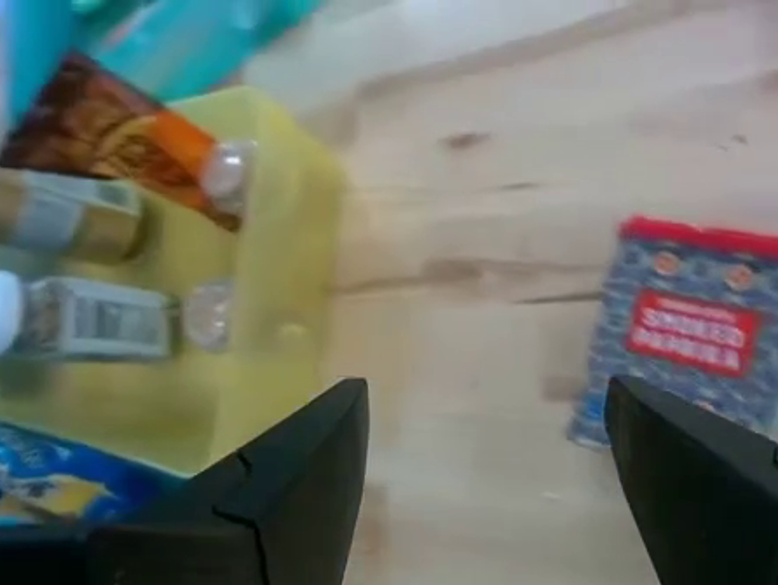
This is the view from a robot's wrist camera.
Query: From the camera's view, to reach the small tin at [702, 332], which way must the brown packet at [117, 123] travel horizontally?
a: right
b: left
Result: a
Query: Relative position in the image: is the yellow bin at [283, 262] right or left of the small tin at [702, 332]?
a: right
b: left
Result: b
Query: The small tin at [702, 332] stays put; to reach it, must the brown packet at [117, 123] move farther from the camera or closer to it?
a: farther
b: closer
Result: b
